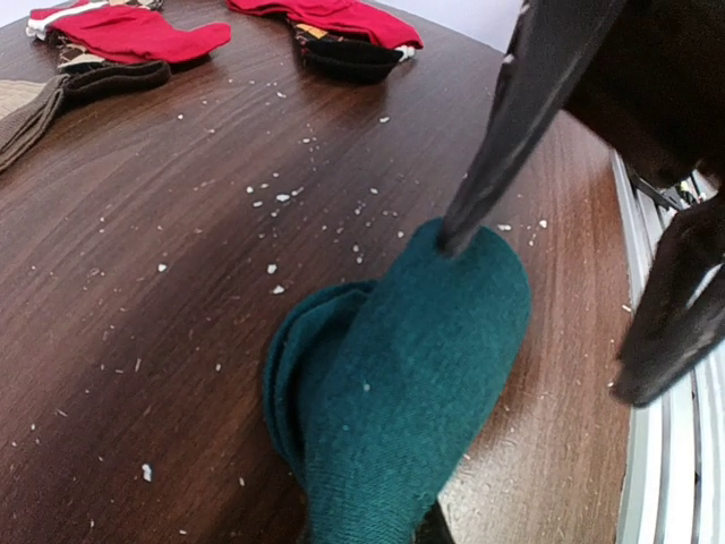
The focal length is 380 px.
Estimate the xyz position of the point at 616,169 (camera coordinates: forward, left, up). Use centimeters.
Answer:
(30.0, -23.1, 10.7)

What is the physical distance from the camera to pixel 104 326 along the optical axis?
10.6 centimetres

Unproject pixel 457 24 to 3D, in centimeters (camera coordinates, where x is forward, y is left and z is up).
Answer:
(47.5, -12.7, 38.9)

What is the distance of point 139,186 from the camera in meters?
0.144

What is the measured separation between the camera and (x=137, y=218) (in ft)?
0.442

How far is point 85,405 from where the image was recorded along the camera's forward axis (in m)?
0.089

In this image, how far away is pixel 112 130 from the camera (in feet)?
0.533

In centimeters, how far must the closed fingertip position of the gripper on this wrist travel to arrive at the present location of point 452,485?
2.9

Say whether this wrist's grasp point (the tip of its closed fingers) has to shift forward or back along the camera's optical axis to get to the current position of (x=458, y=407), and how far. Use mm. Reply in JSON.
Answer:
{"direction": "back", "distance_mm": 22}

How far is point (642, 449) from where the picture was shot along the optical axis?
128 mm

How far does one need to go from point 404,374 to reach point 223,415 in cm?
6.3

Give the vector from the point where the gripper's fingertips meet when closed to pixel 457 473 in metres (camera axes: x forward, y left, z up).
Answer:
(0.015, -0.026, -0.008)

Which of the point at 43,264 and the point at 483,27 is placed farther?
the point at 483,27

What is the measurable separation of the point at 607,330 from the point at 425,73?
26.0cm

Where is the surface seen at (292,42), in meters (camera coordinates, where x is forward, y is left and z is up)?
(0.281, 0.070, 0.208)

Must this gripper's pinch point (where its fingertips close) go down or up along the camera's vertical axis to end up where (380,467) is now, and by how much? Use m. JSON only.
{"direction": "up", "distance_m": 0.020}

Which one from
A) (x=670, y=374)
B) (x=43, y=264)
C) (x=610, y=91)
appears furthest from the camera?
(x=43, y=264)

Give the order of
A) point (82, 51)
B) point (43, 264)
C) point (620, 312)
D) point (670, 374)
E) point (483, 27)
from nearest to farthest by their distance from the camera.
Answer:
point (670, 374)
point (43, 264)
point (620, 312)
point (82, 51)
point (483, 27)

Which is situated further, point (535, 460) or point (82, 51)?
point (82, 51)

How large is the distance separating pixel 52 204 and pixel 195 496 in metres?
0.139

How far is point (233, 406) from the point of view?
104 mm

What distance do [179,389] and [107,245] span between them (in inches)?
2.68

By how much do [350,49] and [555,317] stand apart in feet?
0.733

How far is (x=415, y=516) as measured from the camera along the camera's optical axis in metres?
0.061

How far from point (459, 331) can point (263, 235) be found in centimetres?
9.6

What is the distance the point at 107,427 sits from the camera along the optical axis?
88 millimetres

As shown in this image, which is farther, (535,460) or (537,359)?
(537,359)
